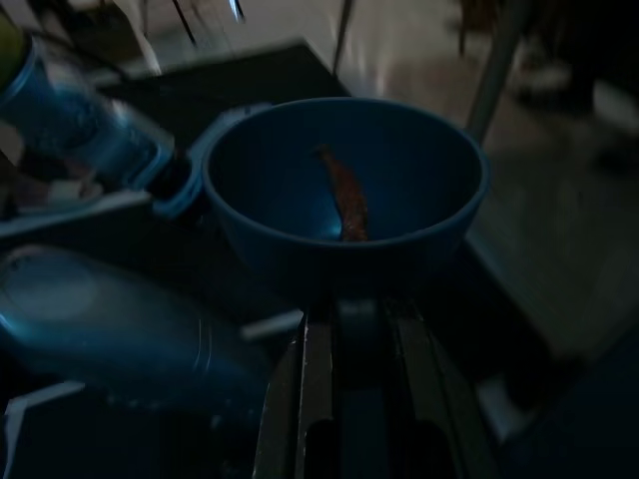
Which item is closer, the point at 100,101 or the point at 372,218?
the point at 372,218

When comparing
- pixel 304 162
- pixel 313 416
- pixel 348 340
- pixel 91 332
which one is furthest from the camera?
pixel 91 332

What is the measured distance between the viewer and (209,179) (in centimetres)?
11.2

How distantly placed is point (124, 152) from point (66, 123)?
0.050 metres

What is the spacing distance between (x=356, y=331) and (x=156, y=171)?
0.344 m

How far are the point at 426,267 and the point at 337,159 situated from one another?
7.8 cm

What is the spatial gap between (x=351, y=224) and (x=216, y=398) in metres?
0.332

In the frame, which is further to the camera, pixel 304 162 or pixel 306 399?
pixel 304 162

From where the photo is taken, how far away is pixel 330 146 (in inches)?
6.75

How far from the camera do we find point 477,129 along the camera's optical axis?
85.6cm

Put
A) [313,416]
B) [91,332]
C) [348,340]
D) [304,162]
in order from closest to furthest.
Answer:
[313,416]
[348,340]
[304,162]
[91,332]

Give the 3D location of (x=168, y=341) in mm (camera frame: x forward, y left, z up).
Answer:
(353, 132, -93)

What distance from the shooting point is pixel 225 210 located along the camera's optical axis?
0.342 ft

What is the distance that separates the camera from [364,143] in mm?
170

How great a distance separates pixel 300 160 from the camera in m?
0.169

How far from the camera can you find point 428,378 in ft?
0.243

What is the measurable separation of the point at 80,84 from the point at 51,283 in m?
0.163

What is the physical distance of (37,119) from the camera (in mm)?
315

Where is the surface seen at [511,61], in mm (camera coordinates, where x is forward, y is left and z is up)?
(787, -378, 341)

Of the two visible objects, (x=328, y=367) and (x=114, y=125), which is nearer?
(x=328, y=367)

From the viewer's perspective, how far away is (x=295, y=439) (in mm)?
65

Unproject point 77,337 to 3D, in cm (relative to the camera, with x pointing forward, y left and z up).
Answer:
(30.5, 18.3, -7.8)

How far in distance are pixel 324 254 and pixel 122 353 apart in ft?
0.959
